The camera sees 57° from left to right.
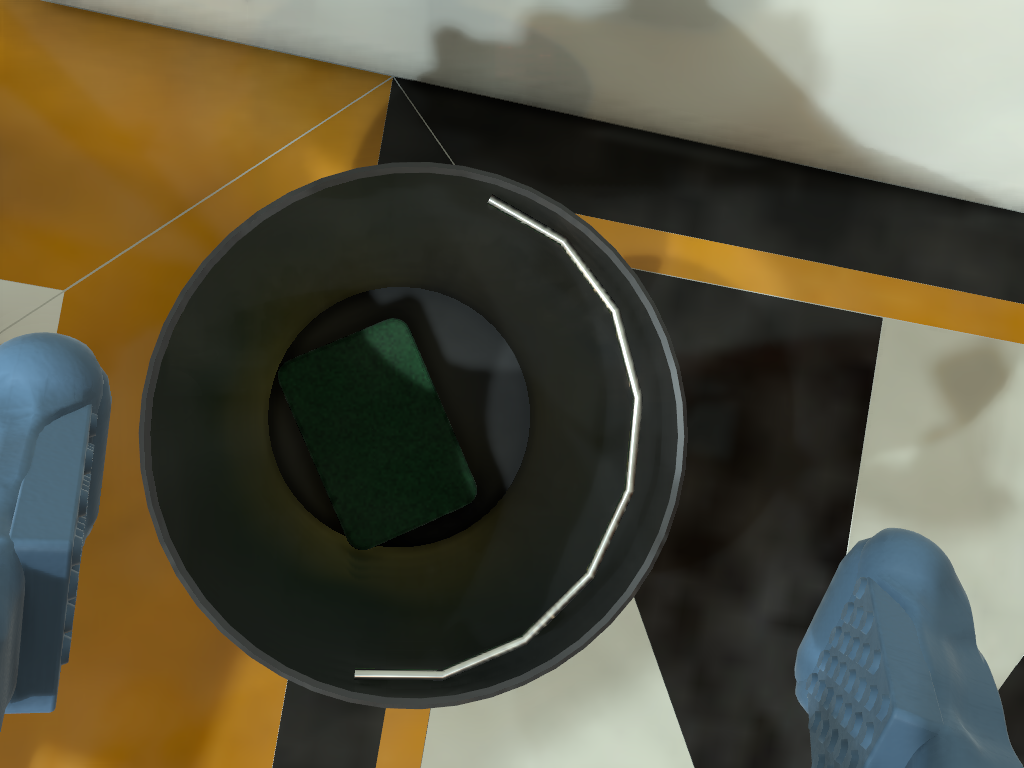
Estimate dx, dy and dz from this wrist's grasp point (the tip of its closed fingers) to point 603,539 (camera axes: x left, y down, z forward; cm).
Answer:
(-3.2, 2.7, 14.8)

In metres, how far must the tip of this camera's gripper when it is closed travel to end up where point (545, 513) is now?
0.27

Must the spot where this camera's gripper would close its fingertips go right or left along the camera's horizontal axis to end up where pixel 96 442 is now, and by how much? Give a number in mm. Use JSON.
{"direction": "left", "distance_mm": 47}

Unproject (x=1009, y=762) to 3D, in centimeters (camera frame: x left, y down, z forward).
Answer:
(-5.3, 4.0, 10.1)

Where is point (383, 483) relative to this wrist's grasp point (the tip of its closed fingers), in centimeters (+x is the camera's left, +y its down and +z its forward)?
(5.5, 2.7, 30.6)

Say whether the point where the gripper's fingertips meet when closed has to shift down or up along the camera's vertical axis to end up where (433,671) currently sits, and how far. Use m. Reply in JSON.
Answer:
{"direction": "down", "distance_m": 0.064}

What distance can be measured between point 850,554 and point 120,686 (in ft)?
1.37

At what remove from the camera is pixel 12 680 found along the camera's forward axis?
92mm

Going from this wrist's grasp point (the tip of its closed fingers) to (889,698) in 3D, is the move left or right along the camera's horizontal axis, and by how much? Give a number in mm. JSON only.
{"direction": "right", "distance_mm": 46}

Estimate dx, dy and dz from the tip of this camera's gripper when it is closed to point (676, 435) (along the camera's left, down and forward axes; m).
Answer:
(-0.053, -0.004, 0.146)

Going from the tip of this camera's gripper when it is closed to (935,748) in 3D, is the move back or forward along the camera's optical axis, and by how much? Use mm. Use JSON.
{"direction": "back", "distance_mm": 34}

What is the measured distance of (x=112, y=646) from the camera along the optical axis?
0.46 m

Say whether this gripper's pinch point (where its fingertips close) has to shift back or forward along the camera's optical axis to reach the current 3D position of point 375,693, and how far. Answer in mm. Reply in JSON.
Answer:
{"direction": "forward", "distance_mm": 132}

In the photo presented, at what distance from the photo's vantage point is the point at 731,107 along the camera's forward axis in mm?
443

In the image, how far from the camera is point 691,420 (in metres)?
0.50

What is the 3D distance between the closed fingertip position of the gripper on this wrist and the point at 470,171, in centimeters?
15.7

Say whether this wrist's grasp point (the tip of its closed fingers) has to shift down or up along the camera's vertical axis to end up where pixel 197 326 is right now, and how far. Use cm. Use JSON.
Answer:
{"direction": "up", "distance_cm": 3.6}

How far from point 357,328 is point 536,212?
208mm

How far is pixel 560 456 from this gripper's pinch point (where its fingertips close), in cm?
27.9

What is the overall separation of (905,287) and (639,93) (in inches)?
7.48
